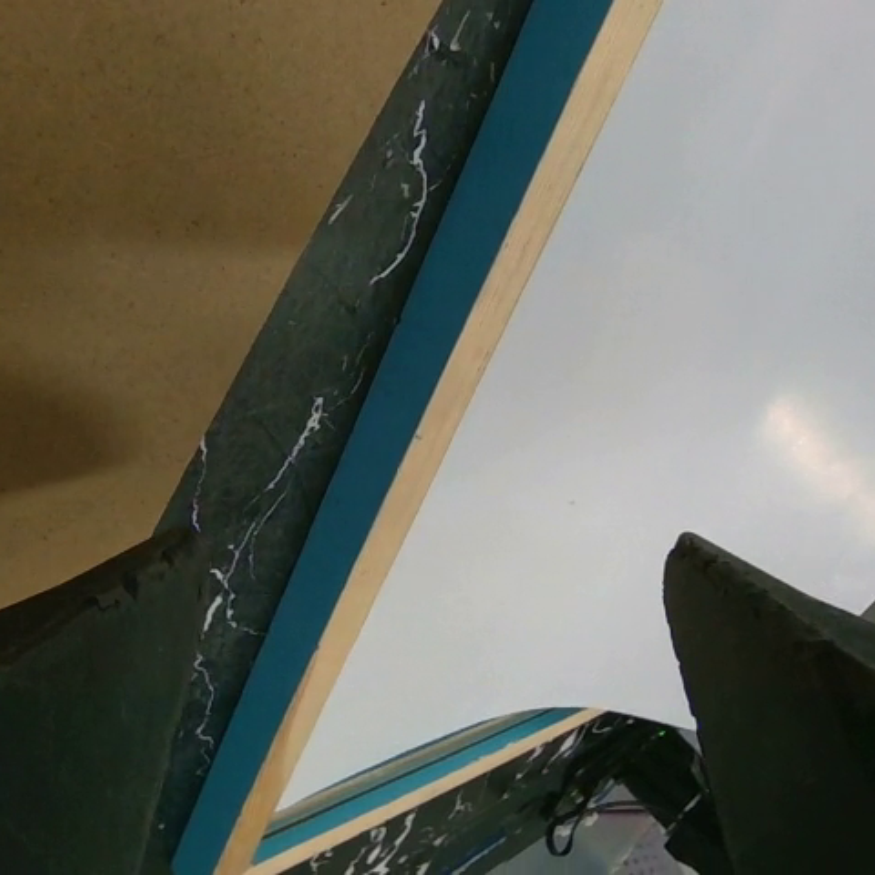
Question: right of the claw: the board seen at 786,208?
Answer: Yes.

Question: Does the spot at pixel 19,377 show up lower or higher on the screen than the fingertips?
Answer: The spot at pixel 19,377 is higher in the photo.

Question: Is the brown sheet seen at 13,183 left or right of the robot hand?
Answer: That's left.

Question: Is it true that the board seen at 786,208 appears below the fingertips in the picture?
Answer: No.

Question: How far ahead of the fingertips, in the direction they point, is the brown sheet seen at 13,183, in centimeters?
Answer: 2.3 cm along the approach axis.

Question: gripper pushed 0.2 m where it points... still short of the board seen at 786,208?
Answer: No.

